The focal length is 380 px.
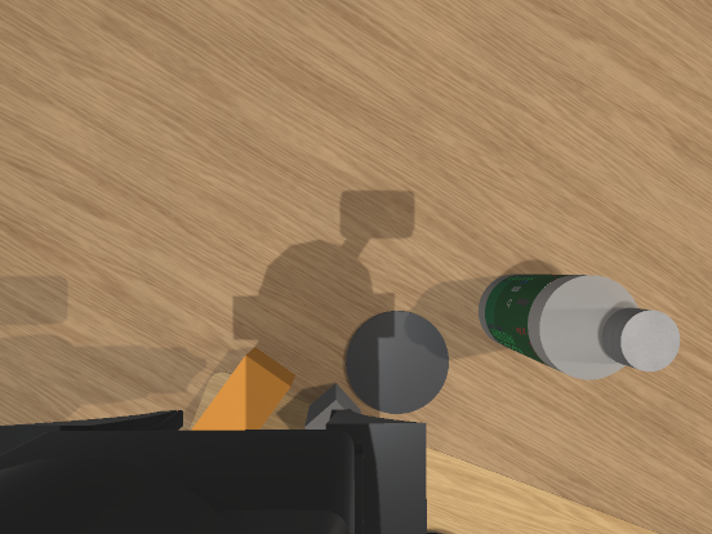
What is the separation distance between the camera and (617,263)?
326 millimetres

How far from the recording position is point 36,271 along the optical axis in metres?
0.305

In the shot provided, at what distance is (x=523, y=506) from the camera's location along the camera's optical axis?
12.55 inches

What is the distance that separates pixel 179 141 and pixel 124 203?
0.221ft

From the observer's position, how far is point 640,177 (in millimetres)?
328

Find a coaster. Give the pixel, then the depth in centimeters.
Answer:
[397, 361], 31.2 centimeters

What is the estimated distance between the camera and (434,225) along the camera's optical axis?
0.319 metres

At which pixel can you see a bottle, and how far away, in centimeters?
[577, 324], 20.5 centimeters

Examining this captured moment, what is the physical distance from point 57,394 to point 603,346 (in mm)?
394

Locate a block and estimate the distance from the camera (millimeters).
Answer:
(248, 395), 278 millimeters

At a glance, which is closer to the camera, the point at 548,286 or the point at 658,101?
the point at 548,286

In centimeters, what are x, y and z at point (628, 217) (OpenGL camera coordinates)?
(23.8, 4.3, -32.7)

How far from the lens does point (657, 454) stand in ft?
1.069

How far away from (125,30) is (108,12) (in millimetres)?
19

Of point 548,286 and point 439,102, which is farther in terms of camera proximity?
point 439,102

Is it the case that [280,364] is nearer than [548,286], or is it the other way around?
[548,286]

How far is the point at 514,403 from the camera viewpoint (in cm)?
32.1

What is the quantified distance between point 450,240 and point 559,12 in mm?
215

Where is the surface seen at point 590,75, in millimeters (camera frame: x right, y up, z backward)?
(201, 164, -327)

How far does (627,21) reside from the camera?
0.329 metres
